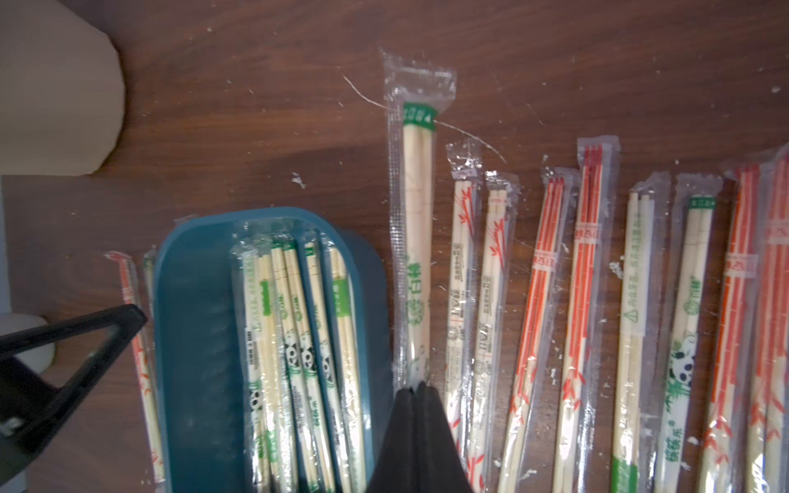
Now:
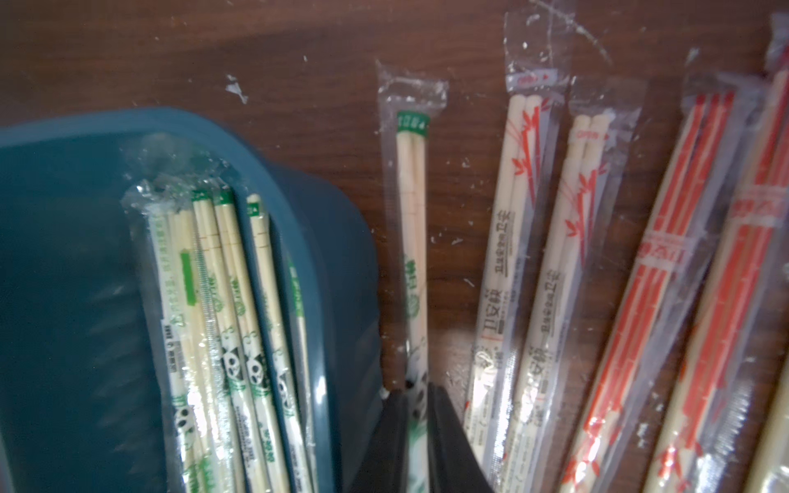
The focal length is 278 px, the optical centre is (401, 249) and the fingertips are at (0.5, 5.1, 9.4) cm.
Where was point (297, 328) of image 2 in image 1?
[337, 326]
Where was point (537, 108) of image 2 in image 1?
[469, 187]
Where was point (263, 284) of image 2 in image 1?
[314, 298]
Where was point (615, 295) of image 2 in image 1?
[525, 288]
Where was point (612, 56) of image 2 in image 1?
[506, 159]
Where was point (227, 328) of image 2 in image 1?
[289, 330]
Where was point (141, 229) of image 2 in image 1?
[237, 268]
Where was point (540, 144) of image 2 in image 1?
[473, 206]
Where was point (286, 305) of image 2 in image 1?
[329, 310]
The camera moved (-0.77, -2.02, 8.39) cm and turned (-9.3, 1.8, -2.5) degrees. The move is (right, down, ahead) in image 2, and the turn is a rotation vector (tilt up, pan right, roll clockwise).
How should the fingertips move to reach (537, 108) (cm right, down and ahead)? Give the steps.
Same point in image 1: (469, 187)
Lens distortion: small
With the camera's turn undone = (469, 187) rotated by (9.3, -1.8, 2.5) degrees = (467, 141)
Shift in x = 467 - 537 = -70 px
Pixels from centre = 467 - 401 = 66 px
Depth = (focal length * move right - pixels from centre * move ahead) / shift = (278 * (-0.77) - 66 * 8.39) / (-70) = (-214.06 - 553.74) / (-70) = -767.8 / (-70) = 11.0 cm
Right of the camera: about 5.4 cm
Down from the camera: about -5.2 cm
Offset = (right, down, depth) - fingertips = (5.4, -5.2, 11.0) - (0.5, 5.1, 9.4) = (4.9, -10.3, 1.6) cm
Would the fingertips close on that exact spot? no
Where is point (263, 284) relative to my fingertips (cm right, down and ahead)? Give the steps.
Same point in image 1: (314, 298)
Lens distortion: small
With the camera's turn undone = (314, 298) rotated by (9.3, -1.8, 2.5) degrees = (305, 249)
Shift in x = 305 - 263 = 42 px
Pixels from centre = 305 - 401 = -96 px
Depth = (focal length * move right - pixels from centre * move ahead) / shift = (278 * (-0.77) - (-96) * 8.39) / 42 = (-214.06 - (-805.44)) / 42 = 591.38 / 42 = 14.1 cm
Right of the camera: about -7.1 cm
Down from the camera: about 1.6 cm
Offset = (right, down, depth) - fingertips = (-7.1, 1.6, 14.1) - (0.5, 5.1, 9.4) = (-7.6, -3.5, 4.7) cm
Would the fingertips close on that exact spot? no
